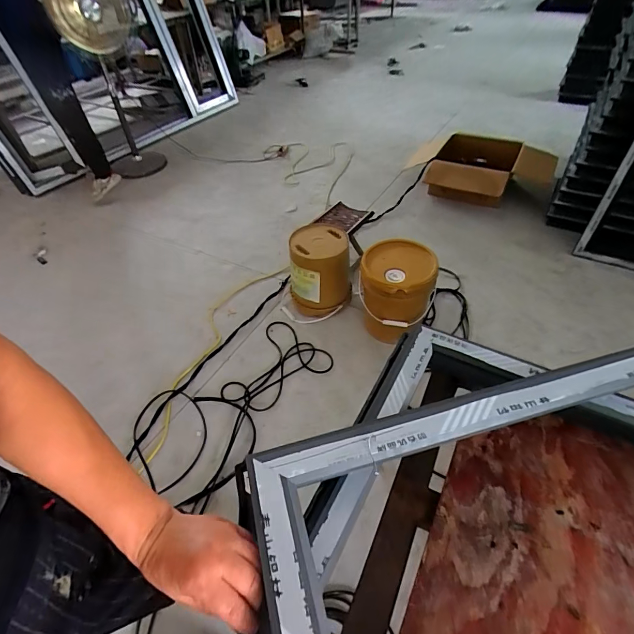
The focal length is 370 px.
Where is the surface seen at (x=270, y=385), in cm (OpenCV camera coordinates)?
(-19.6, 28.8, 156.3)

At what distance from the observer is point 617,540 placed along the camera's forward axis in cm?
48.0

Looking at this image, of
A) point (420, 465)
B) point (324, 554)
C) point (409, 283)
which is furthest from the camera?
point (409, 283)

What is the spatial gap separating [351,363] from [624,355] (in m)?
1.146

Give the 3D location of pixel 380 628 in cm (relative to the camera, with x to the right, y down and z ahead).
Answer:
(7.7, 37.5, 44.1)

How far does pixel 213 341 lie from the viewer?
5.622ft

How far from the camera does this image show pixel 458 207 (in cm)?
224.7

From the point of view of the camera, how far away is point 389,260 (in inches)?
60.55

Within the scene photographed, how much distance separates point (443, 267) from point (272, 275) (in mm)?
931

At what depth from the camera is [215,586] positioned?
0.332 m

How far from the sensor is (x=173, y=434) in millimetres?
1431

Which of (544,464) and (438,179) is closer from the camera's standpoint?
(544,464)

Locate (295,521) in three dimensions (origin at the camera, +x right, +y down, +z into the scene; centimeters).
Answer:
(-2.2, 21.0, 37.8)

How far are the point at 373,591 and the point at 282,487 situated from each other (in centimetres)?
20.6

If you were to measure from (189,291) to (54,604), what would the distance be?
1650 mm

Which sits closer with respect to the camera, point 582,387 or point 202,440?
point 582,387

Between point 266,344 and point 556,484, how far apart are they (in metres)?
1.323

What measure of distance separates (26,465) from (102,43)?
7.890ft

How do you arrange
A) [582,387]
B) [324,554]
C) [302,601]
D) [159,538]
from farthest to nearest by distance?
[582,387] → [324,554] → [159,538] → [302,601]

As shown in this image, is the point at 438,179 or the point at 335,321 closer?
the point at 335,321

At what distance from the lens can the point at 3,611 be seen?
0.970 ft

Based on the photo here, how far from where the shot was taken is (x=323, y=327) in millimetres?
1735

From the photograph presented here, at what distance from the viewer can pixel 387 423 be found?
1.462 ft
